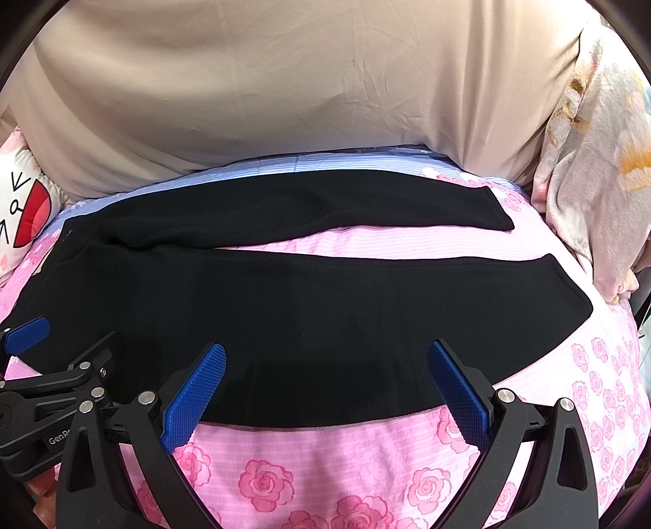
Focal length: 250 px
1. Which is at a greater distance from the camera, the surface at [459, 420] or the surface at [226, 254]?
the surface at [226, 254]
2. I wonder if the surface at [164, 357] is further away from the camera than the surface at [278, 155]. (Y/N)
N
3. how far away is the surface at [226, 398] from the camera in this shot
roughly 15.8 centimetres
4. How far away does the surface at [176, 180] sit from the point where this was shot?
roughly 41.7 centimetres
